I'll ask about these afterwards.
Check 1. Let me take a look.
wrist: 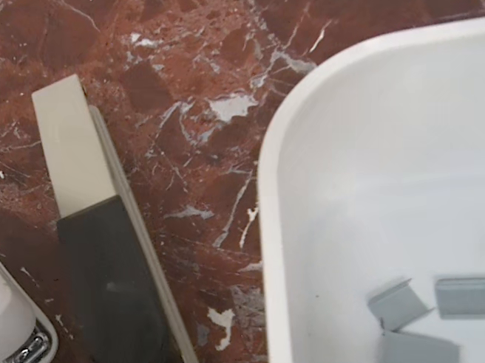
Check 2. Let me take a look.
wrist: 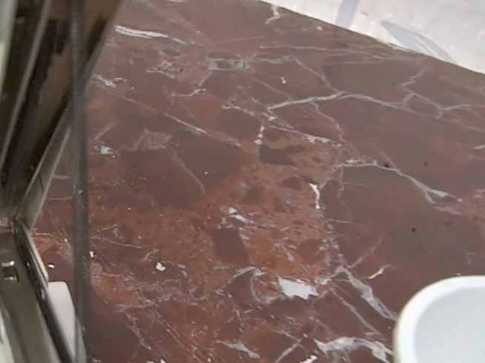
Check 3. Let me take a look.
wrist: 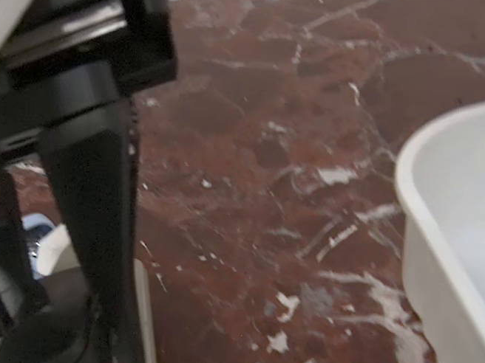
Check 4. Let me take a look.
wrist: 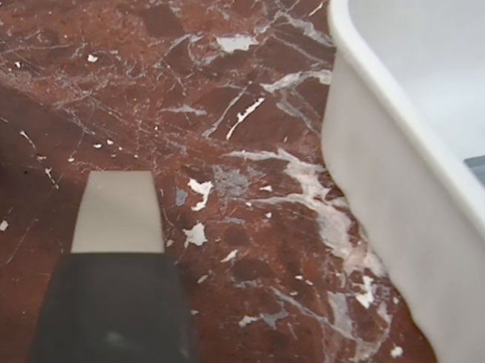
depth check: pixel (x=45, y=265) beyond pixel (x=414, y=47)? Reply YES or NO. NO
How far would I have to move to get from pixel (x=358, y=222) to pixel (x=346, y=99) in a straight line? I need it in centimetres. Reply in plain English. Straight line: 5.0 centimetres.
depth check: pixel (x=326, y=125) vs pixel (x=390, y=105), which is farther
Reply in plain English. Looks like pixel (x=326, y=125).
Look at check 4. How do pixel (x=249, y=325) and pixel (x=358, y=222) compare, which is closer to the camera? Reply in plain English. Pixel (x=249, y=325).
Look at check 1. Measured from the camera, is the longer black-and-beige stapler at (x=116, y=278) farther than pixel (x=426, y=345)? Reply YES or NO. NO
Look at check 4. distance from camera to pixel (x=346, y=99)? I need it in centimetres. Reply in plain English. Somewhere near 19.5 centimetres.
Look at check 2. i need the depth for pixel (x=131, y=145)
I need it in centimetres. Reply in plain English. Looks like 38.9 centimetres.
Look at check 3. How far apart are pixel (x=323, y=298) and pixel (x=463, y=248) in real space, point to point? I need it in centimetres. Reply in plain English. I'd say 6.8 centimetres.
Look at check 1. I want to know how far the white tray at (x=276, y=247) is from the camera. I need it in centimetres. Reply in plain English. Maybe 14.9 centimetres.
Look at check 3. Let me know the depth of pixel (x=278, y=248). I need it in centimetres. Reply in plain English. The depth is 29.1 centimetres.
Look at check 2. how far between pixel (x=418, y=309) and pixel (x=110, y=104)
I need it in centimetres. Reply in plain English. 30.5 centimetres or so.
